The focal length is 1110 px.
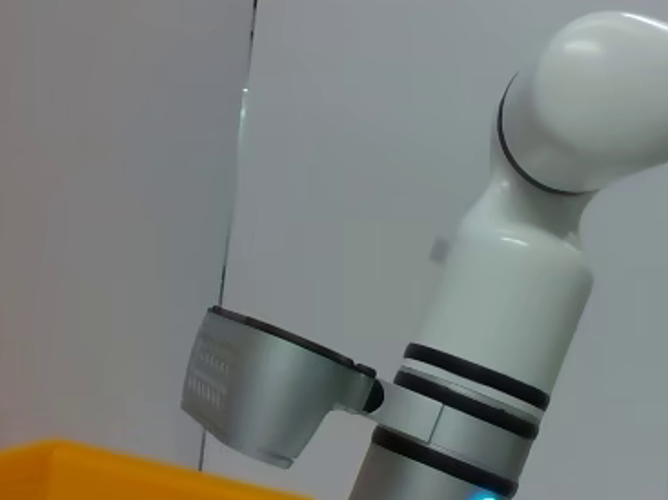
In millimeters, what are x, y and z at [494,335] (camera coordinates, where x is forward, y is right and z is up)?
(402, 58, -31)

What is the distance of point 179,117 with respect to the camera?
34.50 inches

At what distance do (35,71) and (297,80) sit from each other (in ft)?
1.046

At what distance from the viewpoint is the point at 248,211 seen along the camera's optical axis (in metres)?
0.981

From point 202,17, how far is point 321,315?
0.267 m

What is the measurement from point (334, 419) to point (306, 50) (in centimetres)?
32.0

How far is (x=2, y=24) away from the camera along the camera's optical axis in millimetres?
654

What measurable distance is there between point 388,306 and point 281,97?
0.673ft

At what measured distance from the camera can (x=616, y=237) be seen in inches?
34.92

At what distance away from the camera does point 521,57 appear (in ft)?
2.978

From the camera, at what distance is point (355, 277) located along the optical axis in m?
0.951

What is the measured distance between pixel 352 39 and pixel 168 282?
260 mm

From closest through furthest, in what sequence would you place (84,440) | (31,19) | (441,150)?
(31,19)
(84,440)
(441,150)

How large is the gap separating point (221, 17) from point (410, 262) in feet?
0.838

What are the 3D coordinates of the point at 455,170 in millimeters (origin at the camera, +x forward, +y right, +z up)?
(924, 101, 66)

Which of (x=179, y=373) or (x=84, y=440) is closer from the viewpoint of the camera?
(x=84, y=440)

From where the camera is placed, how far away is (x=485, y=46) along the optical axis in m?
0.916

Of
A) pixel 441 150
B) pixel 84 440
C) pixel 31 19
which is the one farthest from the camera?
pixel 441 150

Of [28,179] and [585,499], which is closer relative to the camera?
[28,179]

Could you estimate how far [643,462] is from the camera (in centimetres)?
88.2

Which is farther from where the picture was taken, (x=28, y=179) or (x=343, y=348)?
(x=343, y=348)

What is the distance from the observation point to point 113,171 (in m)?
0.791

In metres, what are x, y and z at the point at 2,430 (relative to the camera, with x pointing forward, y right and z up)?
(0.696, -0.208, -0.114)
